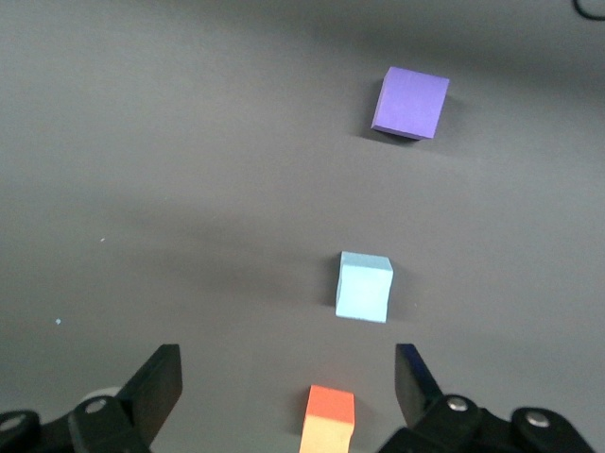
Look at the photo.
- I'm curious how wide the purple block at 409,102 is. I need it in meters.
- Looks like 0.064 m.
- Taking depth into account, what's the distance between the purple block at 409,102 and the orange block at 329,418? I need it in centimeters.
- Roughly 38.3 cm in a straight line.
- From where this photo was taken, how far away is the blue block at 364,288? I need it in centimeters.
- Looks like 40.1 cm.
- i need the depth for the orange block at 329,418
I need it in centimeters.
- Somewhere near 45.3 cm.
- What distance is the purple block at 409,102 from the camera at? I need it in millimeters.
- That's 372 mm.
